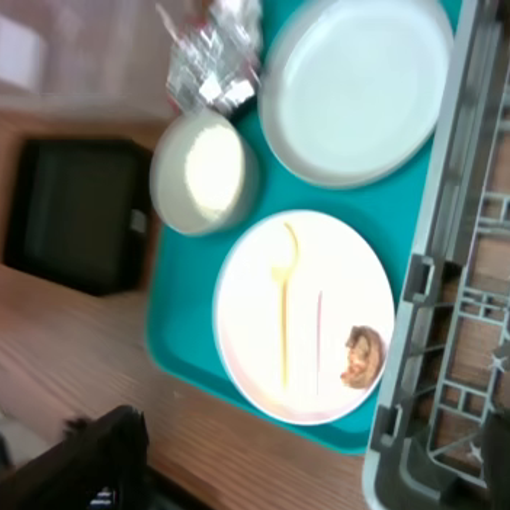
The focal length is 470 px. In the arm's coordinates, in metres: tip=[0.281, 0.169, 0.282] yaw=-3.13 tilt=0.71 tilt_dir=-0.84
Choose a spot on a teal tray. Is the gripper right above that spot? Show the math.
Teal tray: at (378, 208)
Going straight down, the gripper lands at: (507, 336)
Offset right in the picture: about -0.103 m
Offset up in the picture: about 0.103 m
Picture right, in the arm's axes = (cos(yaw), sin(yaw)) = (cos(-3.13), sin(-3.13)) = (-1.000, -0.012)
Picture up, in the arm's axes = (-sin(yaw), cos(yaw)) = (0.012, -1.000)
Move = offset right * picture right + offset up * picture up = -0.103 * (-1.000, -0.012) + 0.103 * (0.012, -1.000) = (0.104, -0.102) m
Goal = tip + move = (0.281, 0.169) + (0.104, -0.102) = (0.385, 0.067) m
Distance to move = sqrt(0.104^2 + (-0.102)^2) = 0.146 m
Lined up (within 0.02 m)? 0.146 >= 0.02, so no
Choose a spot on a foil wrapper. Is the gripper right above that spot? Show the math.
Foil wrapper: at (212, 79)
Going straight down, the gripper lands at: (507, 336)
Offset right in the picture: about -0.256 m
Offset up in the picture: about 0.238 m
Picture right, in the arm's axes = (cos(yaw), sin(yaw)) = (cos(-3.13), sin(-3.13)) = (-1.000, -0.012)
Picture up, in the arm's axes = (-sin(yaw), cos(yaw)) = (0.012, -1.000)
Move = offset right * picture right + offset up * picture up = -0.256 * (-1.000, -0.012) + 0.238 * (0.012, -1.000) = (0.259, -0.235) m
Goal = tip + move = (0.281, 0.169) + (0.259, -0.235) = (0.540, -0.066) m
Distance to move = sqrt(0.259^2 + (-0.235)^2) = 0.350 m
Lined up (within 0.02 m)? 0.350 >= 0.02, so no
